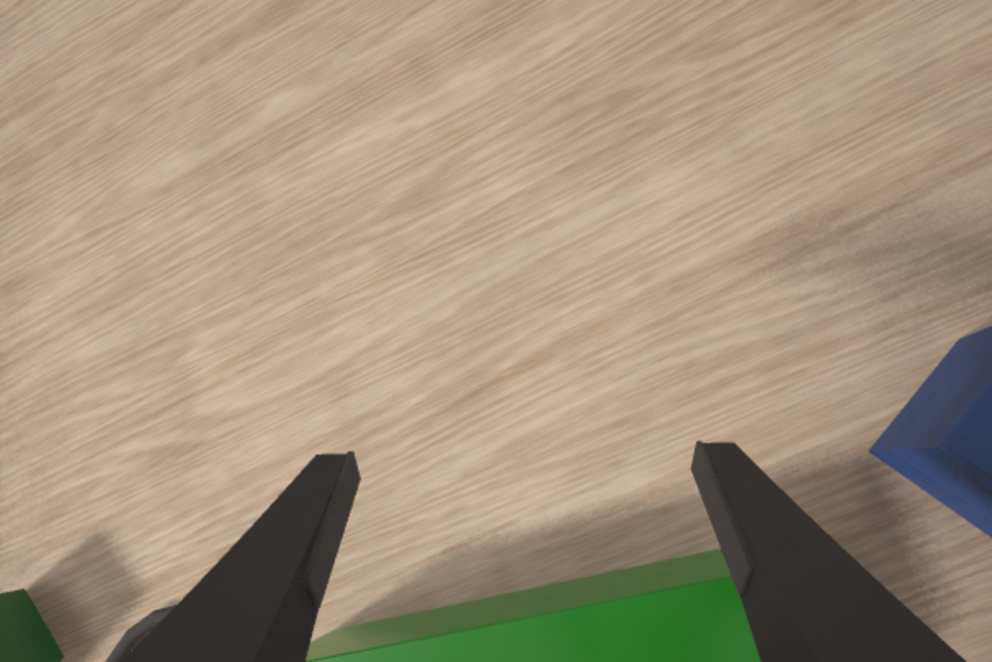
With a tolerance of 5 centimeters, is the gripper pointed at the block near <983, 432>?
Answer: No.
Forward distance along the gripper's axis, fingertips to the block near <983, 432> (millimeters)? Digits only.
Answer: 14
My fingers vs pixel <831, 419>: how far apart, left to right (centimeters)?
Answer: right: 11.0
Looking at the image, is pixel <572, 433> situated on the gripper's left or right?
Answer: right
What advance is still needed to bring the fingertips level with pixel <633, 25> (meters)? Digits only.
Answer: 0.191
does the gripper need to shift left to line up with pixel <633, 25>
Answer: No.
